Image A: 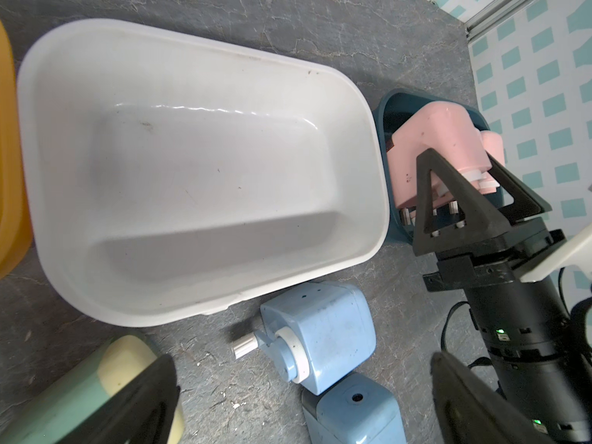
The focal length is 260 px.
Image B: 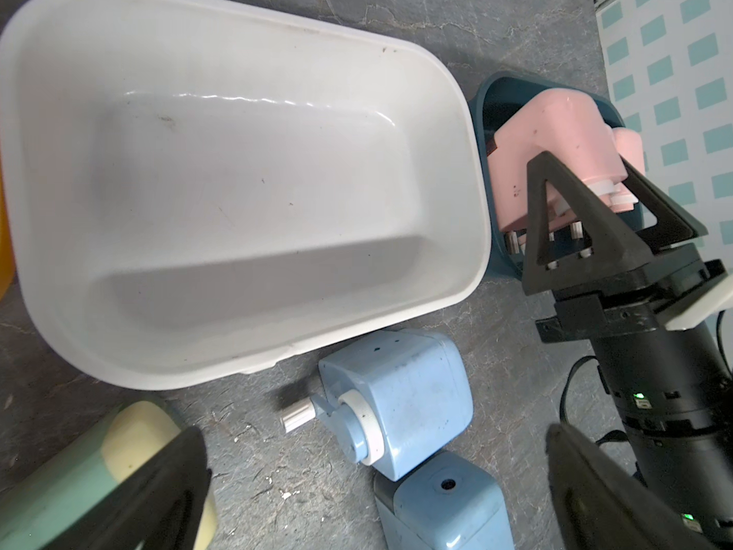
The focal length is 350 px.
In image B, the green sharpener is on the left.
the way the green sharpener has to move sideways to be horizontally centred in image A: right.
